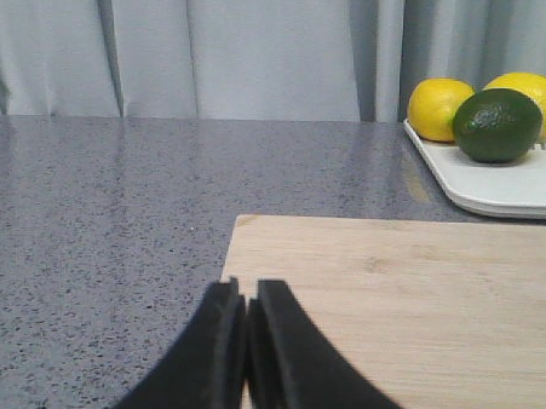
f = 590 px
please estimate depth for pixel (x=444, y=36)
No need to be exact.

677mm

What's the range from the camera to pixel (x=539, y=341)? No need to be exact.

265mm

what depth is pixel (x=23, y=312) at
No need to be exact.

300mm

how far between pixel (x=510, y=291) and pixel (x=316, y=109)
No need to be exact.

425mm

